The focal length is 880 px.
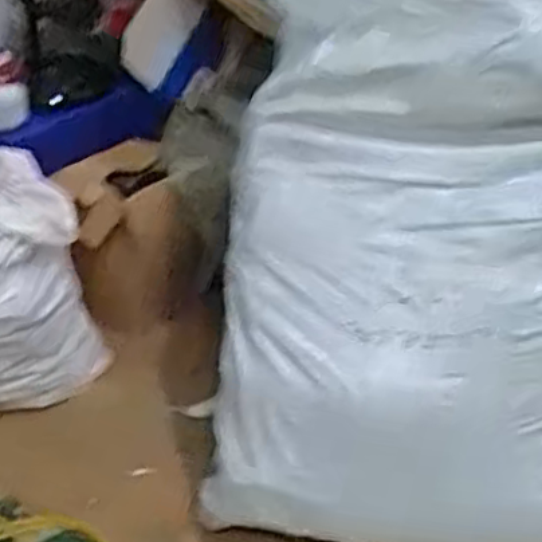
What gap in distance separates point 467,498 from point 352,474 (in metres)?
0.19

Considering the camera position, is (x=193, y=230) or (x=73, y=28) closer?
(x=193, y=230)

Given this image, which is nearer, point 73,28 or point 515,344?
point 515,344

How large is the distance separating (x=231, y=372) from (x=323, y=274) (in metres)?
0.26

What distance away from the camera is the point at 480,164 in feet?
4.68

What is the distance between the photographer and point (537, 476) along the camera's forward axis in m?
1.39

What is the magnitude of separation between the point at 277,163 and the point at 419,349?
377mm

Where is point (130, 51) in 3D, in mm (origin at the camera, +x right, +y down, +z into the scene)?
(-340, -529, 2137)

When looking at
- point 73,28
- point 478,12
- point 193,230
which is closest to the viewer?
point 478,12

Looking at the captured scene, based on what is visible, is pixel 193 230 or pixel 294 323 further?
pixel 193 230

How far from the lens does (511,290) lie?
140.0cm

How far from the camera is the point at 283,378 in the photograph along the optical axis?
142.9cm

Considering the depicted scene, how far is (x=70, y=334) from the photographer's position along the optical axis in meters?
1.73

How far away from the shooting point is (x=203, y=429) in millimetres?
1691

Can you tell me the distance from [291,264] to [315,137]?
0.21 meters

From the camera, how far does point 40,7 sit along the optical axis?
2.13m

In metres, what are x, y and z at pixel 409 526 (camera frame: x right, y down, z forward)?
(0.227, 0.418, 1.422)

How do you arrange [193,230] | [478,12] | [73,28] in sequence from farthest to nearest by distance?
1. [73,28]
2. [193,230]
3. [478,12]

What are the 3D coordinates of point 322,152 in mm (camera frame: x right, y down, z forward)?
(83, -191, 1433)

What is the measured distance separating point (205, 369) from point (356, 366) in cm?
48.3

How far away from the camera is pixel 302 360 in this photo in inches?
55.64

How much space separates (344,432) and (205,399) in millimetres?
412

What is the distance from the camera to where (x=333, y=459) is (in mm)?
1428
